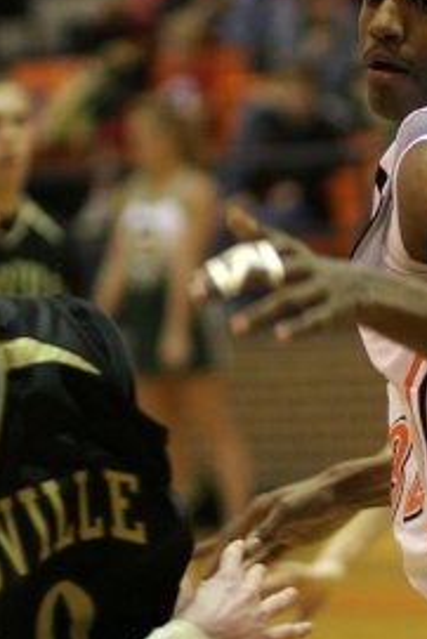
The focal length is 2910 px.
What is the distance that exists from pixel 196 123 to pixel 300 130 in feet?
7.38

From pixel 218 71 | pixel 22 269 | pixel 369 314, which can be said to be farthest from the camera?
pixel 218 71

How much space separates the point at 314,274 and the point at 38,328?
0.36 m

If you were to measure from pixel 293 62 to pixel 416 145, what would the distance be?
13679 millimetres

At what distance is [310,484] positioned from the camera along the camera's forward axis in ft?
12.4

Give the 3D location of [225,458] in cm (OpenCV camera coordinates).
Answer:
(6, 68, 1415)

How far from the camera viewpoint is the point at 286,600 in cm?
310

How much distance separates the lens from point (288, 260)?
9.53ft

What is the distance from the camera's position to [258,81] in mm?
17470

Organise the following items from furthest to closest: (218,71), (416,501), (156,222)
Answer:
1. (218,71)
2. (156,222)
3. (416,501)

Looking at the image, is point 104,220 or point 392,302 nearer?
point 392,302

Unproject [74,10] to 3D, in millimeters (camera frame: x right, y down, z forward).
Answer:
(-959, -2132, 20221)

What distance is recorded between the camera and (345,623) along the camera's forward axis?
1279 centimetres

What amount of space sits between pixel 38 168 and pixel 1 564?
1495 cm

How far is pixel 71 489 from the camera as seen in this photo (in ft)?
9.84

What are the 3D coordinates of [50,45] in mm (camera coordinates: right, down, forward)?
(-1113, -1873, 20062)

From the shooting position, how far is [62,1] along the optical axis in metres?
20.3

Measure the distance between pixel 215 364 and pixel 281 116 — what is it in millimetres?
2634

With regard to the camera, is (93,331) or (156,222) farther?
(156,222)

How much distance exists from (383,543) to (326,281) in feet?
40.8

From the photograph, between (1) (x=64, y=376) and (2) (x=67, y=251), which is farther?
(2) (x=67, y=251)

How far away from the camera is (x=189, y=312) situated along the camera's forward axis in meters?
14.2

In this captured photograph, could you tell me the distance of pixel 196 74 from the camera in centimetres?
1791
